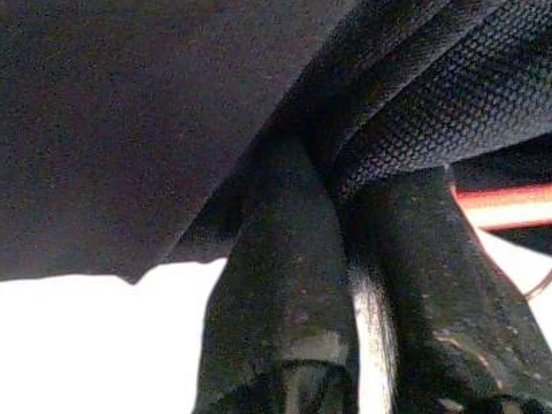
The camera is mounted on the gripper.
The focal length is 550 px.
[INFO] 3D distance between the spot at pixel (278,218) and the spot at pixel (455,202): 0.9 inches
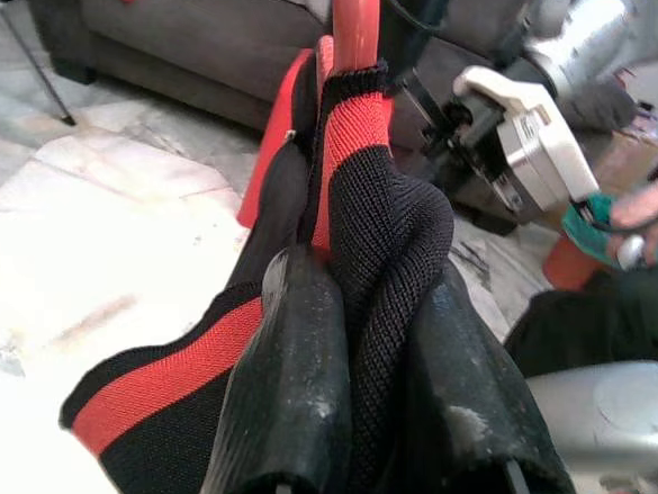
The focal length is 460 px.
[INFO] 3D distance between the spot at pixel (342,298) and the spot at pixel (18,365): 38.7 inches
